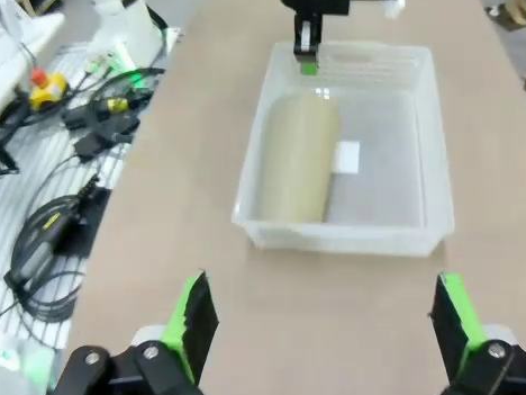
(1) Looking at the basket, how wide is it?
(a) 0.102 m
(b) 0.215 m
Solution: b
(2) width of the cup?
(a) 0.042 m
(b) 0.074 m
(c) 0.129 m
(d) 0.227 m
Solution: b
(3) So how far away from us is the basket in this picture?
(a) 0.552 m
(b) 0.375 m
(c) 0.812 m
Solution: b
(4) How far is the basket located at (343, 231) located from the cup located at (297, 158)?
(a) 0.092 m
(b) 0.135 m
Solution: a
